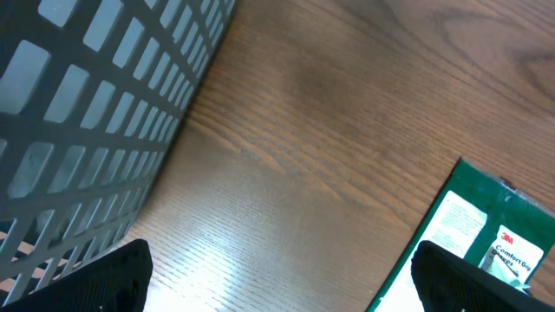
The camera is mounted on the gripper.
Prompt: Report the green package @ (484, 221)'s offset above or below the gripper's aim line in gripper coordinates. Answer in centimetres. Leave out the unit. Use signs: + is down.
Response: 13.5

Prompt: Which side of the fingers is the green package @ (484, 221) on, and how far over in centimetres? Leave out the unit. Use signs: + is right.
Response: 23.5

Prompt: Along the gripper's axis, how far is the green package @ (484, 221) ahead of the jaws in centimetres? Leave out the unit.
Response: 18.4

